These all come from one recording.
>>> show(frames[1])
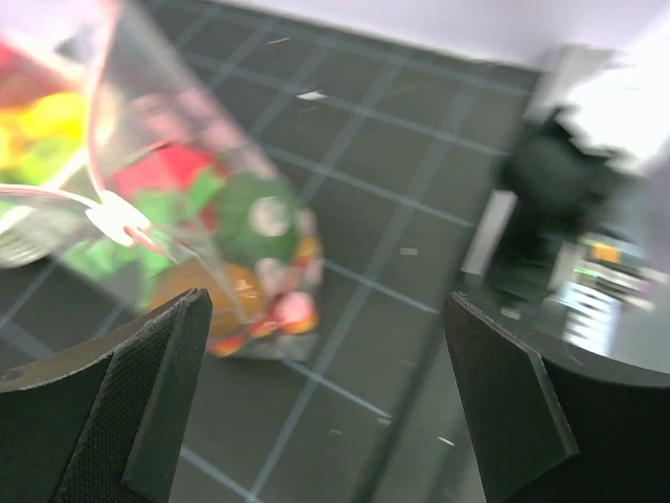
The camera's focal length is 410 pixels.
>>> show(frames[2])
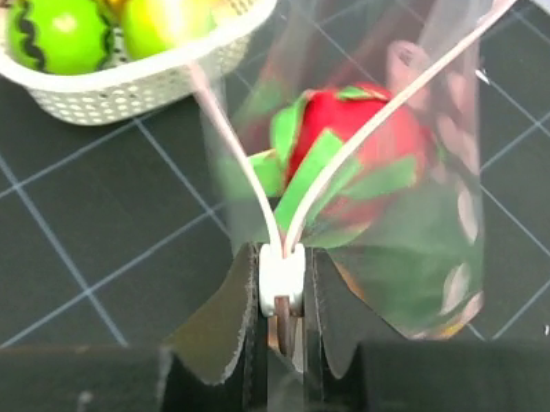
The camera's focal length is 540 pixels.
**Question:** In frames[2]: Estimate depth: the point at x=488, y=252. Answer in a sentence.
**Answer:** The picture puts the point at x=488, y=252 at a depth of 44.5 centimeters.

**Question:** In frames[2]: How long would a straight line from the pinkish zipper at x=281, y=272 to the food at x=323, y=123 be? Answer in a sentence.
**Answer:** The 3D distance between the pinkish zipper at x=281, y=272 and the food at x=323, y=123 comes to 20.8 centimeters.

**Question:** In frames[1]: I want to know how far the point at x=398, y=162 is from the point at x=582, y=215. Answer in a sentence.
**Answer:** Measured in 3D, the distance from the point at x=398, y=162 to the point at x=582, y=215 is 22.7 centimeters.

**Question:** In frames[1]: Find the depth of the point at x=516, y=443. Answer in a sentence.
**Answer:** Looking through the camera, the point at x=516, y=443 is about 9.3 centimeters away.

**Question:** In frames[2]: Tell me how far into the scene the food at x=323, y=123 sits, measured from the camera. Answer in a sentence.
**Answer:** The food at x=323, y=123 sits 32.2 centimeters from the camera.

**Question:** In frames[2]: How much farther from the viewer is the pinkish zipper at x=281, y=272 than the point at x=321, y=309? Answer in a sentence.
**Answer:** Along the optical axis, the pinkish zipper at x=281, y=272 is offset behind the point at x=321, y=309 by 2.7 centimeters.

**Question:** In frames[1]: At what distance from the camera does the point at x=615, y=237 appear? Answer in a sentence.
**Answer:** The point at x=615, y=237 appears at a camera distance of 40.0 centimeters.

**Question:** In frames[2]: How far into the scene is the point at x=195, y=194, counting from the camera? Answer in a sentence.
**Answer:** As far as I can tell, the point at x=195, y=194 is 44.3 centimeters from the camera.

